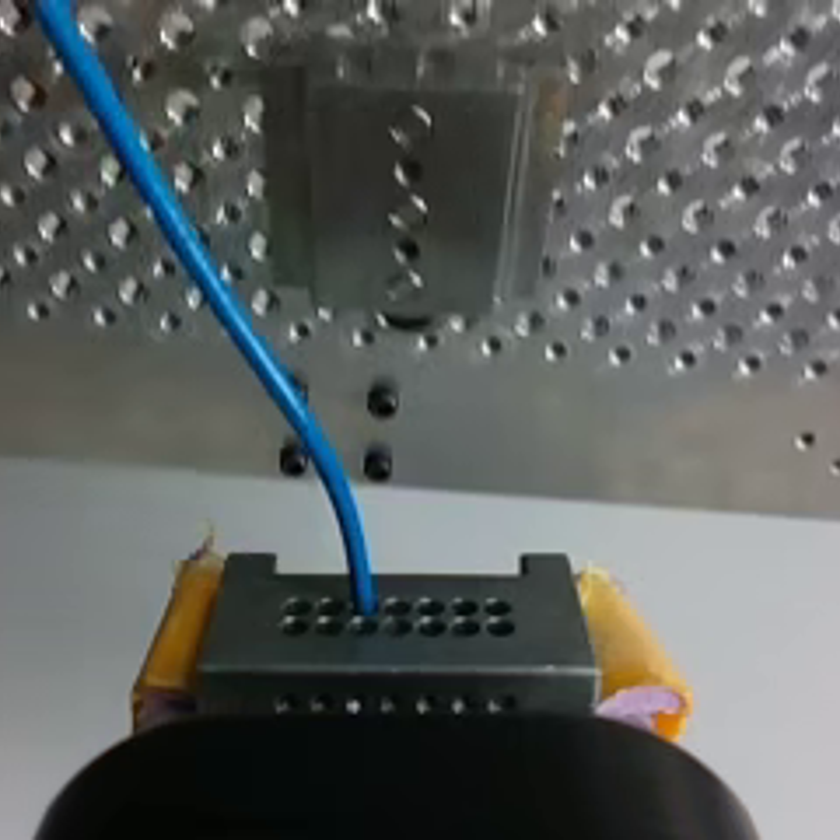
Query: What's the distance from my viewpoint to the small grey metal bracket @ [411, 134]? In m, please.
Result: Roughly 0.153 meters.
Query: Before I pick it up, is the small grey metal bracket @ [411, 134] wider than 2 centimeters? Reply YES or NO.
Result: YES
